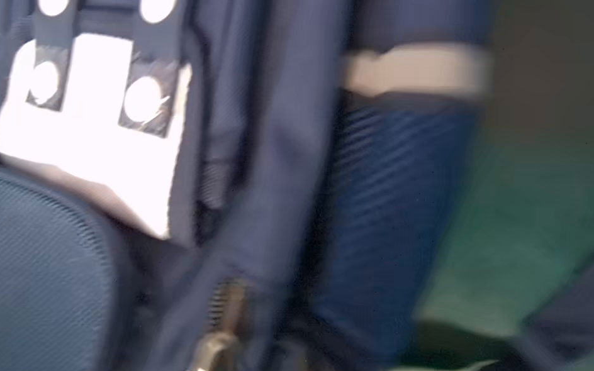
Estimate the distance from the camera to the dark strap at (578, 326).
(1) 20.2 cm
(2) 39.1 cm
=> (1)
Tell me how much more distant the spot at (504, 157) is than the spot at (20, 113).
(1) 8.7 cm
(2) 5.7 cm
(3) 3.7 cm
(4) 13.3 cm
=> (2)
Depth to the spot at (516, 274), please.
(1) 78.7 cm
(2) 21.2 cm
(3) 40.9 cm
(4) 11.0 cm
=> (2)
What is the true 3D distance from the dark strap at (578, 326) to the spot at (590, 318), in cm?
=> 0.6 cm
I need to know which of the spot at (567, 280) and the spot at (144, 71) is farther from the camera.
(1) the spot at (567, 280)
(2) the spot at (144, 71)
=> (1)
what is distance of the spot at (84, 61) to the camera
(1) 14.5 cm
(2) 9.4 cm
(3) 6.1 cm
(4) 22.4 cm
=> (1)
